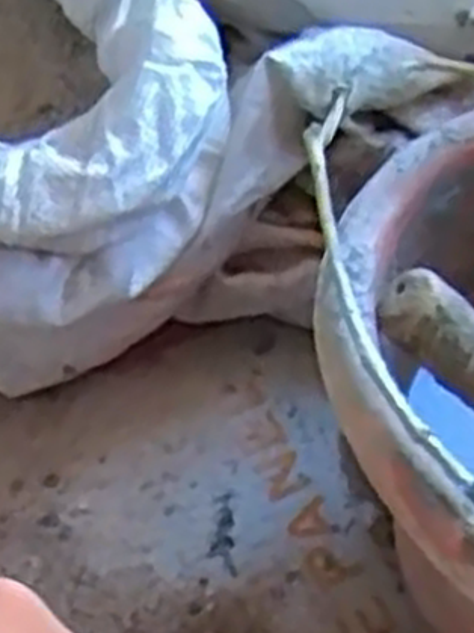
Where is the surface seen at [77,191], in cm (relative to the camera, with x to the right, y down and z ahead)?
(-6.8, -5.4, 50.7)

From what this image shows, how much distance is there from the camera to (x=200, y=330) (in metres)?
0.683

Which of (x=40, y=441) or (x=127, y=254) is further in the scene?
(x=40, y=441)

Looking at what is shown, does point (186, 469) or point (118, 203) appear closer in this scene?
point (118, 203)

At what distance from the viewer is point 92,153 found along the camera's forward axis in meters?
0.507

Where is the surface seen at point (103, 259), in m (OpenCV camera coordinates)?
(-0.061, -0.027, 0.544)

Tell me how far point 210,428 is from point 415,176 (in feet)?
0.681

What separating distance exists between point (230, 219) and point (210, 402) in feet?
0.372

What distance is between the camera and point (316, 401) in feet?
2.165

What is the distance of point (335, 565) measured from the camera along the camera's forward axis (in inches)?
23.94

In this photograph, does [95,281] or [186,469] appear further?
[186,469]

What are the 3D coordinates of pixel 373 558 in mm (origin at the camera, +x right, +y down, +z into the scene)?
(70, 123, 612)

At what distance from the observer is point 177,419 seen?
0.647 meters

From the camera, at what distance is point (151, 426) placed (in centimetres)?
64.4

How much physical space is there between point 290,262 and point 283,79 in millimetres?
124

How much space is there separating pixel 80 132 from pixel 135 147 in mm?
29

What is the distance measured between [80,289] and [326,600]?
7.88 inches

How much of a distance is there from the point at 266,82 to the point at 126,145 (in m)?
0.093

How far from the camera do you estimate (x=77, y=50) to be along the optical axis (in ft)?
2.270

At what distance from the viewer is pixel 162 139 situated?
20.20 inches

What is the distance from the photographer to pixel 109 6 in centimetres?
56.6
